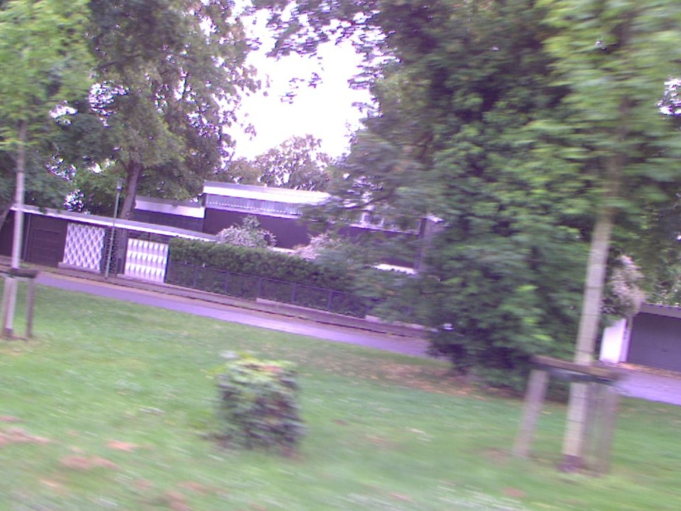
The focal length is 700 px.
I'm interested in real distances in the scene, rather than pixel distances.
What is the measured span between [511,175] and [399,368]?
462 cm

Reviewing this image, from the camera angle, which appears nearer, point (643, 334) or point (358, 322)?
point (643, 334)

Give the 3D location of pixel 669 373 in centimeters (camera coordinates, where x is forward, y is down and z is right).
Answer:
(2547, 425, 1227)

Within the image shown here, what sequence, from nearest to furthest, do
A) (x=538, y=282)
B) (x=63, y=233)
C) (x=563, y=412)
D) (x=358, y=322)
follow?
(x=563, y=412) → (x=538, y=282) → (x=358, y=322) → (x=63, y=233)

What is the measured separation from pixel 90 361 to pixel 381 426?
449 centimetres

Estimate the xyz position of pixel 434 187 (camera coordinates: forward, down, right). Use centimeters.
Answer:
(1166, -107, 156)

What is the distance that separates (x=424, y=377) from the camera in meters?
12.8

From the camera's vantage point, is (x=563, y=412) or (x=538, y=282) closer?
(x=563, y=412)

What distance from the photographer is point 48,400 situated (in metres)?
6.92

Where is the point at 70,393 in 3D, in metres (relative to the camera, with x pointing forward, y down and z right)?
(7.45, 1.41, -2.86)

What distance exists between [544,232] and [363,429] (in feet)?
15.0

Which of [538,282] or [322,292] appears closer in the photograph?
[538,282]

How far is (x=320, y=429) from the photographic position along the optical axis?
23.4ft

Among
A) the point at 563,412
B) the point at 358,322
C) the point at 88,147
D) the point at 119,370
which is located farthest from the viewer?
the point at 358,322

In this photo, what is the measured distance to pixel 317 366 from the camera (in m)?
12.9

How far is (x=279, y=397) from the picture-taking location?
605 centimetres

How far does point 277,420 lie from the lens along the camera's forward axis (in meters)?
5.99

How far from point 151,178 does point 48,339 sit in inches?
1639

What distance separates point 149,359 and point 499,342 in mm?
5506

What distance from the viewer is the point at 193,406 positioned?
7584 millimetres

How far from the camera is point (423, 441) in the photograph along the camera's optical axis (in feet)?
23.0

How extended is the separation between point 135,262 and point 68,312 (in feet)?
77.2

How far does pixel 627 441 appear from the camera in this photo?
8.32m
